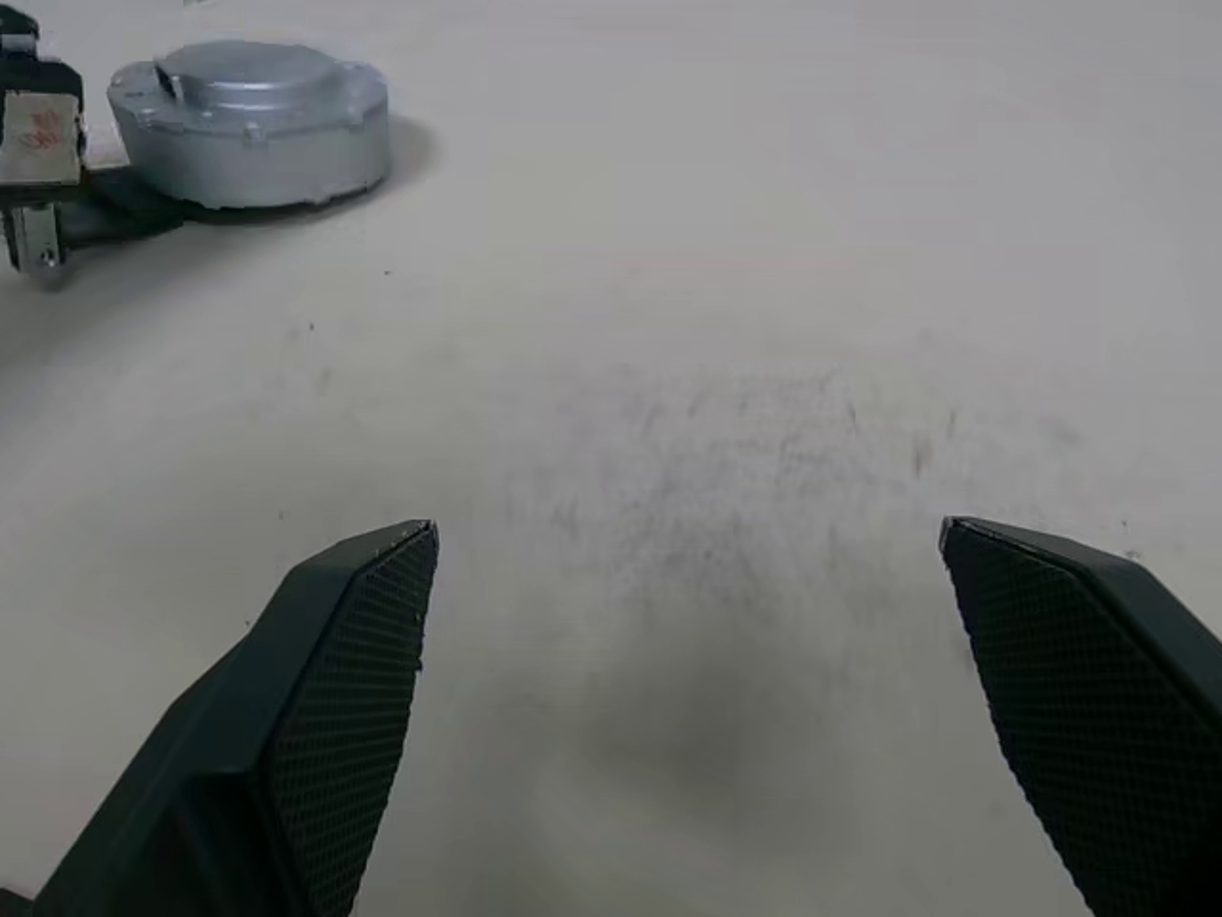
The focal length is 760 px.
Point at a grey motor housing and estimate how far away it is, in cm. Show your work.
Pixel: (226, 123)
Opposite edges: (119, 124), (388, 124)
Apparent span = 388 - 119 = 269 px
Real span ~ 8.8 cm
Distance = focal length * real span / apparent span = 760 * 8.8 / 269 = 24.9 cm
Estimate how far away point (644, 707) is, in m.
0.137
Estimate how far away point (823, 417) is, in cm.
19.5
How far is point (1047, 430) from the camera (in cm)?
18.9
